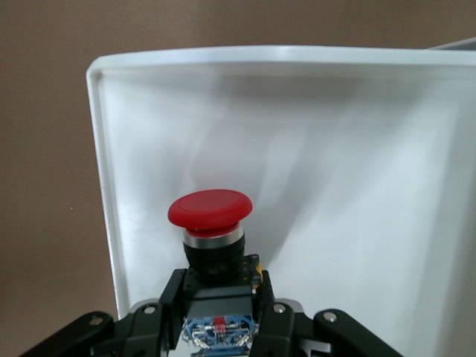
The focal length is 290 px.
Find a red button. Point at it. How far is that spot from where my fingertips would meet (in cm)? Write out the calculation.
Where the fingertips would meet: pixel (220, 284), depth ≈ 16.4 cm
Red button: pixel (213, 212), depth ≈ 12.5 cm
Forward = object depth - fingertip depth = 12.5 - 16.4 = -3.9 cm
Right of the fingertips ≈ 0.0 cm
Down from the fingertips ≈ -4.6 cm
Straight-line distance = sqrt(forward^2 + right^2 + down^2) = sqrt((-3.9)^2 + 0.0^2 + (-4.6)^2) = 6.0 cm
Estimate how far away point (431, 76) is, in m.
0.147
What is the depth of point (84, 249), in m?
0.322
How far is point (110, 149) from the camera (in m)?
0.138
